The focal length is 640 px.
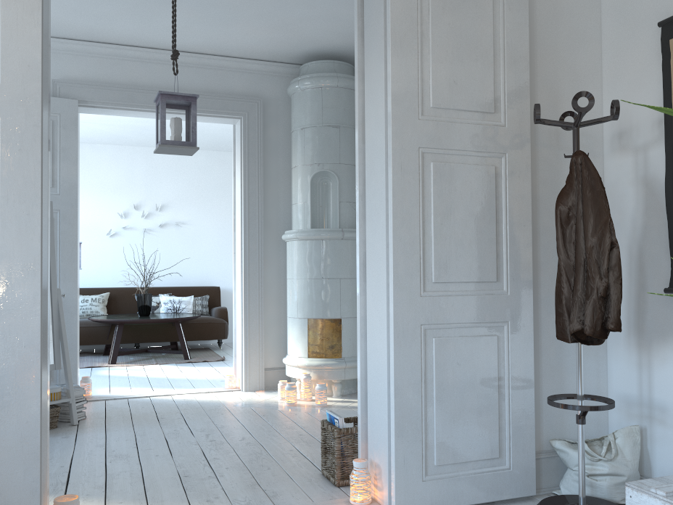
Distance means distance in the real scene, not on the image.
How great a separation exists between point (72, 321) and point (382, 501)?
322 cm

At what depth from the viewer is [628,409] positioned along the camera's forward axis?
288 centimetres

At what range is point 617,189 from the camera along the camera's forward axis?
116 inches

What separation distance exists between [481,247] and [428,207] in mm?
291

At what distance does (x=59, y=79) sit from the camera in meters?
5.06

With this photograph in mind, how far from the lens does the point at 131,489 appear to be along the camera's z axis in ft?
9.66

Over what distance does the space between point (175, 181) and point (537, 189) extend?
7136 millimetres

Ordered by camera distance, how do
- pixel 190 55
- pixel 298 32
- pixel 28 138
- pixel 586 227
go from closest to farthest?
pixel 28 138 < pixel 586 227 < pixel 298 32 < pixel 190 55

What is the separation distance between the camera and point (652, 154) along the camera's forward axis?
9.06 ft

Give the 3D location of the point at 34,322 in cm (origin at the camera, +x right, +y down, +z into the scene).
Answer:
(-99, 23, 212)

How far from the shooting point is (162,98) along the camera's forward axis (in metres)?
3.68

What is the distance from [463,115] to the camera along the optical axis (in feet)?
8.84

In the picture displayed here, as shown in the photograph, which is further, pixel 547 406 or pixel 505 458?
pixel 547 406

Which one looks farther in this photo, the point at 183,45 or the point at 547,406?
the point at 183,45

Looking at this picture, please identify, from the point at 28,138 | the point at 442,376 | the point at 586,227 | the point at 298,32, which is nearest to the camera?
the point at 28,138

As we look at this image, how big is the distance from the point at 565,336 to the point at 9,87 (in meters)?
2.17

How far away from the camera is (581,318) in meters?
2.42

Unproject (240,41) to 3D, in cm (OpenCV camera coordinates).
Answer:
(-75, -165, 508)

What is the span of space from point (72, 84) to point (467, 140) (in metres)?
3.61

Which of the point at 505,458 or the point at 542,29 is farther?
the point at 542,29

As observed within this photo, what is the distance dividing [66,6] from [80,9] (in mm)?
87

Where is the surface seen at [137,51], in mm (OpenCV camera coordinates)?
(-1594, -1605, 5184)

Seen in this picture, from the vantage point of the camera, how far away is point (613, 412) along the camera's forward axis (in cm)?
296
